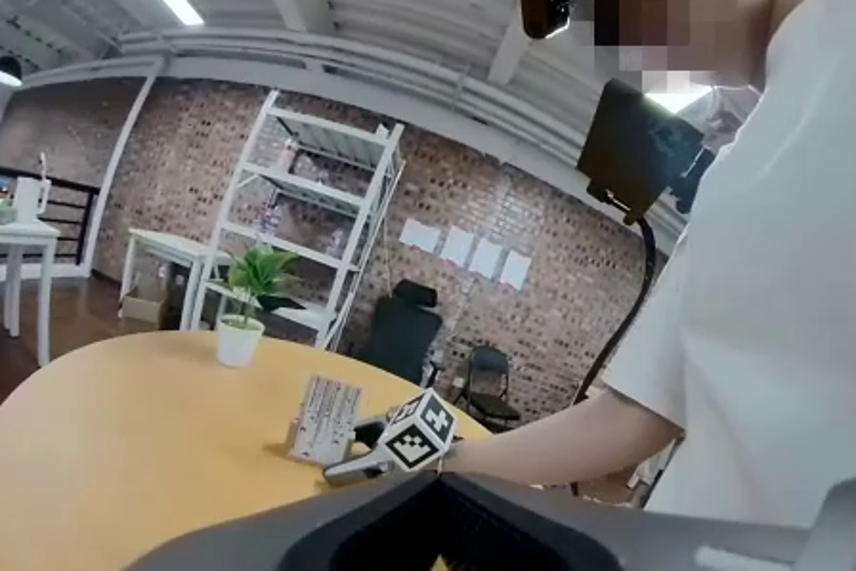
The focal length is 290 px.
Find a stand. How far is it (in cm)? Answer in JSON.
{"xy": [327, 419], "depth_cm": 44.6}
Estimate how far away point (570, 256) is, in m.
2.89
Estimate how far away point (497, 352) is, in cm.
291.6
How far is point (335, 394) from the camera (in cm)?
45.3
